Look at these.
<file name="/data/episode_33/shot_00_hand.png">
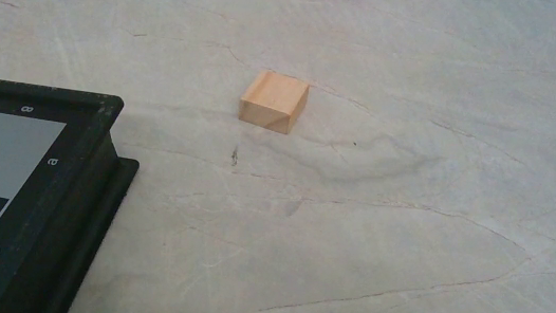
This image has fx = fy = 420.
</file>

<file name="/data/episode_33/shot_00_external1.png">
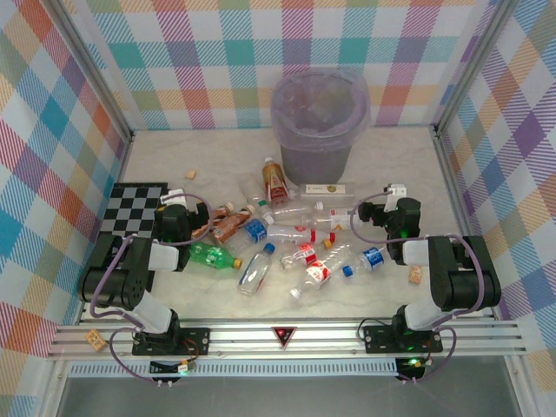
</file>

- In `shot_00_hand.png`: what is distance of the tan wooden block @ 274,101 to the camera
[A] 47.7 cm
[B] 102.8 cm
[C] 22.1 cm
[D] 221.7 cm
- [C]
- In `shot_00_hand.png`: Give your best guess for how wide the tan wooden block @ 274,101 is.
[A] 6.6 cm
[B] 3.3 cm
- [B]
